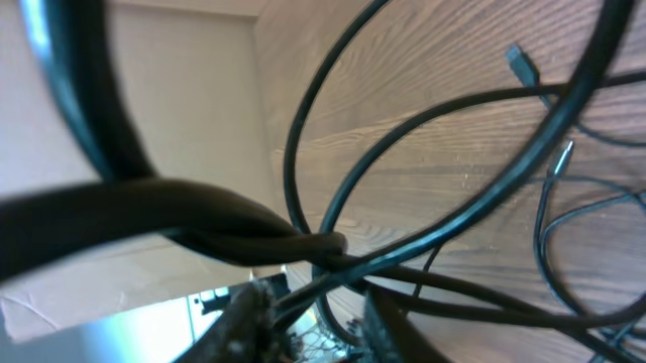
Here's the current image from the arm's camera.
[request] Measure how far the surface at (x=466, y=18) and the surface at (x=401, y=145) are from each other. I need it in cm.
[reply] approximately 17.3cm
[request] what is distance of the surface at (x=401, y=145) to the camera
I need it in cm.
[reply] approximately 45.7cm
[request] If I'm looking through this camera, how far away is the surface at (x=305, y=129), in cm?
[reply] approximately 73.3cm
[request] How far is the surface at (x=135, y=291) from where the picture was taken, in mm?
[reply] approximately 845mm
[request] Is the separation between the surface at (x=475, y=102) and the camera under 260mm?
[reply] no
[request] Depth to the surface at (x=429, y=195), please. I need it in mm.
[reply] approximately 422mm
